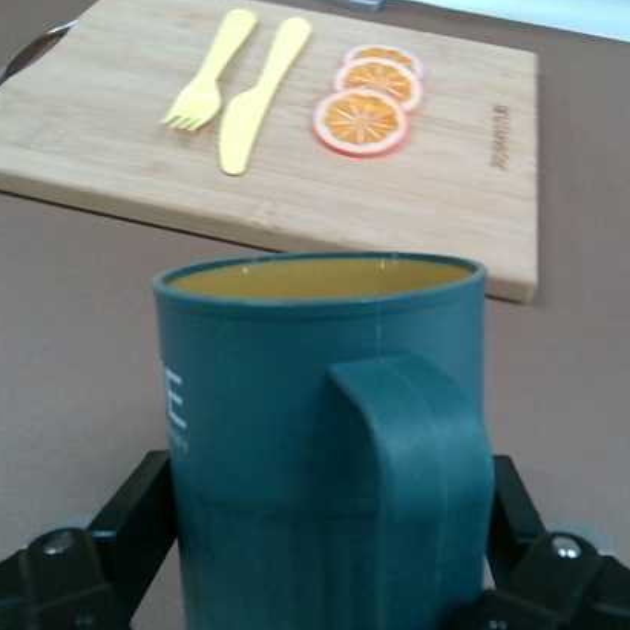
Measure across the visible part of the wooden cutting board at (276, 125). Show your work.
Actual span ≈ 32.1 cm
Opposite edges: (22, 72), (535, 179)
Span in the image = √((535 - 22)² + (179 - 72)²) = 524 px
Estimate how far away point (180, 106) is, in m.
0.353
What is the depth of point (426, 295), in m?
0.106
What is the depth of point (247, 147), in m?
0.337
